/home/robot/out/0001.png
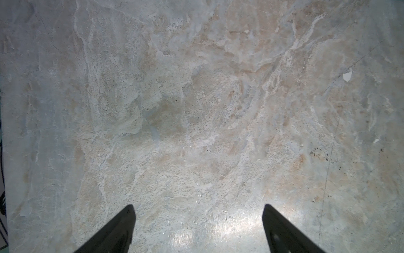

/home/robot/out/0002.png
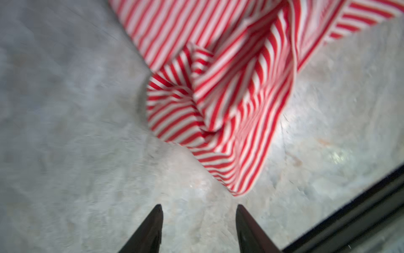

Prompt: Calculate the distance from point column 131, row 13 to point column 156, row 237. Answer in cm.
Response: about 19.8 centimeters

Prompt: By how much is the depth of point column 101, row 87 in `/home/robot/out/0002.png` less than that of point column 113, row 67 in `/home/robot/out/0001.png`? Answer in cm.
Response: 5.4 centimeters

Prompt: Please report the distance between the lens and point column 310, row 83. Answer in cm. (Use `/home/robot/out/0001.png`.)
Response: about 24.2 centimeters

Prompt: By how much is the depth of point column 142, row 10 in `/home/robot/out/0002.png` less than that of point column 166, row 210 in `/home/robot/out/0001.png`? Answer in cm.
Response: 5.1 centimeters

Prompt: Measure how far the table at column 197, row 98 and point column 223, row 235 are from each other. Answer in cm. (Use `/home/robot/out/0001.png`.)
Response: about 19.7 centimeters

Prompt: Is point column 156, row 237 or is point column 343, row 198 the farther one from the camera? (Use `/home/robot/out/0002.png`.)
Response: point column 343, row 198

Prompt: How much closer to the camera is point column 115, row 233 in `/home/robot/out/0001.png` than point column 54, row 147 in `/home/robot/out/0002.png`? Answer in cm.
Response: 10.2 centimeters

